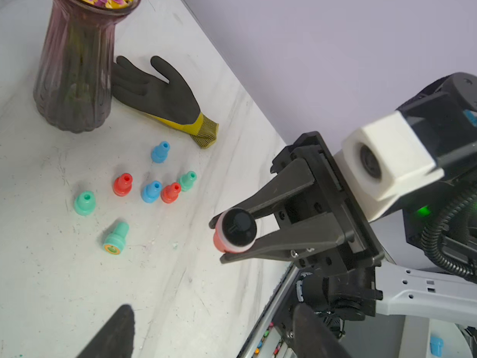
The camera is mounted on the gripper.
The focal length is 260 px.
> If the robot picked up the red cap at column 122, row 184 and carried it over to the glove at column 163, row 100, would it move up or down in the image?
Up.
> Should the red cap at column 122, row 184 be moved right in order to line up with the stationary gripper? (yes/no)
Yes.
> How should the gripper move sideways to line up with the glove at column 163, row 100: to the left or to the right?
Left.
